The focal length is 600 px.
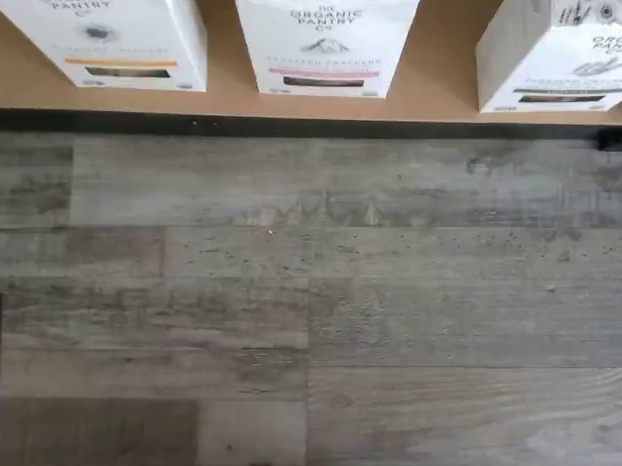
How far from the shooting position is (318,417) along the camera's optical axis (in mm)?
589

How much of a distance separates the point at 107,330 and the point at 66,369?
54 millimetres

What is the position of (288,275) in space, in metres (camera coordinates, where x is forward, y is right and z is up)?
(0.611, -0.023, -0.043)

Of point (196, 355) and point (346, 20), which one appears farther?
point (196, 355)

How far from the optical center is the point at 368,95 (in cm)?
55.9

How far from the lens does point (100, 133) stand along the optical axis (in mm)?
633

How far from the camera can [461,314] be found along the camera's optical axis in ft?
1.984

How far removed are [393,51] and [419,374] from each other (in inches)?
12.36

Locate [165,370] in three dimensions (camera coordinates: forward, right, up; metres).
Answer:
(0.598, -0.145, -0.137)

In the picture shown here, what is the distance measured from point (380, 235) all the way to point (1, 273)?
15.22 inches

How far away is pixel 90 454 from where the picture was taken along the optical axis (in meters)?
0.587

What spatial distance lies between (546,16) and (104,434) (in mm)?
529

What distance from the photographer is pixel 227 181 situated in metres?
0.627

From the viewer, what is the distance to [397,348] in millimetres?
600

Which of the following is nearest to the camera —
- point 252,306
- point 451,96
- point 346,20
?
point 346,20

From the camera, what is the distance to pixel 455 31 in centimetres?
57.4

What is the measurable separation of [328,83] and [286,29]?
10.6cm

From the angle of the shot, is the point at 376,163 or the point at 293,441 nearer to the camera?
the point at 293,441

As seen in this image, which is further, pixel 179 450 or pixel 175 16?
pixel 179 450

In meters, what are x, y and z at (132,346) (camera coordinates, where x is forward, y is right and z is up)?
(0.602, -0.179, -0.114)

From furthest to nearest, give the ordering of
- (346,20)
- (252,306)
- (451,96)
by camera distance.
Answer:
1. (252,306)
2. (451,96)
3. (346,20)

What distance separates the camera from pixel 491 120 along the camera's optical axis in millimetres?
566

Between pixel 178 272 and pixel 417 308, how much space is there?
0.247 meters
